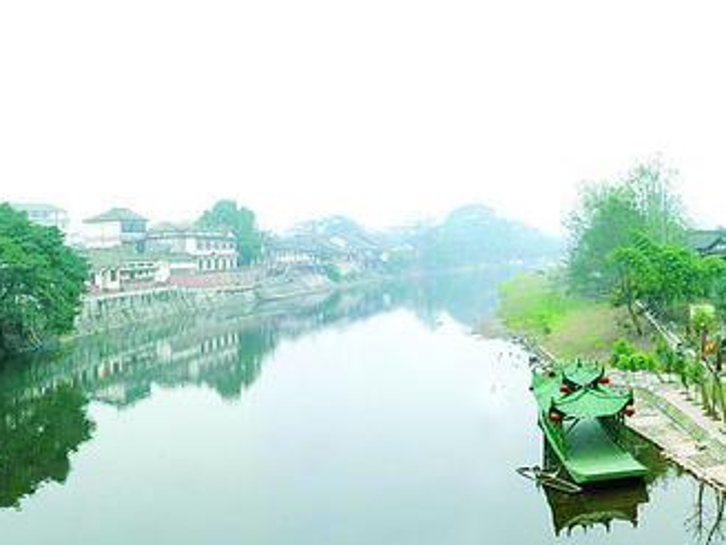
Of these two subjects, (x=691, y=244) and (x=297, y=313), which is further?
(x=297, y=313)

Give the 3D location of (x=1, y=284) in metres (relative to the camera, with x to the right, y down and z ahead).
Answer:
(-18.13, 0.63, 44.77)

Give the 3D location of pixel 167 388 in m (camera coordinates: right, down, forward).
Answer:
(-8.46, 5.06, 38.41)

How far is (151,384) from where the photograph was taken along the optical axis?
39.5 meters

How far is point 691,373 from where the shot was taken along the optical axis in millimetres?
28889

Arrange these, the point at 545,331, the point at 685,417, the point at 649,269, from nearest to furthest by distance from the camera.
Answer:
1. the point at 685,417
2. the point at 649,269
3. the point at 545,331

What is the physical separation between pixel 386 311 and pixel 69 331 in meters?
29.6

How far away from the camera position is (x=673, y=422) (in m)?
25.9

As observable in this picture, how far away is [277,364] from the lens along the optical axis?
44522mm

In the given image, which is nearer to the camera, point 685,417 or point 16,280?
point 685,417

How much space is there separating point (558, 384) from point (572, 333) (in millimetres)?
23859

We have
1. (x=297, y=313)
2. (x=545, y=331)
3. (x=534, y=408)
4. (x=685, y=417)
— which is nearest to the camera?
(x=685, y=417)

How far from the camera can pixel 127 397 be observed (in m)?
36.3

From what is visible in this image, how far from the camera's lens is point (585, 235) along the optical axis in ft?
193

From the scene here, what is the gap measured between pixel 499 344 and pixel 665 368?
17.8 m

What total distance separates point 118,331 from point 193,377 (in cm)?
2095

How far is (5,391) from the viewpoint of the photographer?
3707 centimetres

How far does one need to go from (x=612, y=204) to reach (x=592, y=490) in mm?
38184

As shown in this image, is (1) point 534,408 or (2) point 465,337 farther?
(2) point 465,337

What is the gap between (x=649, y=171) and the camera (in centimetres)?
6011

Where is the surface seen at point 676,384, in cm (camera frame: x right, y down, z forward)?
(1090, 388, 3005)

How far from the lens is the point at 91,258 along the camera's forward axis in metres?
65.9

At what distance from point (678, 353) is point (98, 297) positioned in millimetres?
42203
